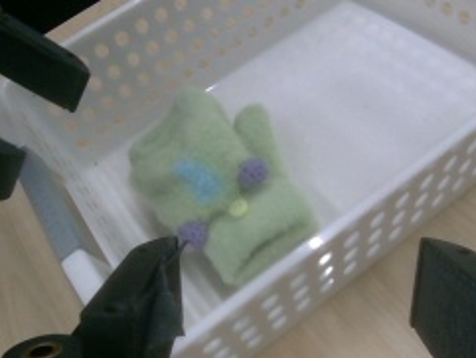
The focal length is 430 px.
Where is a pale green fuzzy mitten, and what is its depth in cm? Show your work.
Pixel: (208, 173)
Opposite edges: (164, 222), (275, 143)
Size in the image = √((275 − 164)² + (222 − 143)²) = 136 px
Physical size ≈ 7.6 cm
Distance from the camera = focal length × physical size / size in the image = 430 × 7.6 / 136 = 24.0 cm
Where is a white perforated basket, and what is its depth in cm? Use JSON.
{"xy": [407, 88], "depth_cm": 29.2}
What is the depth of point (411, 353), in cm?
21.0
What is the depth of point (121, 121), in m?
0.312
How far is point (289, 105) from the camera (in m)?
0.308
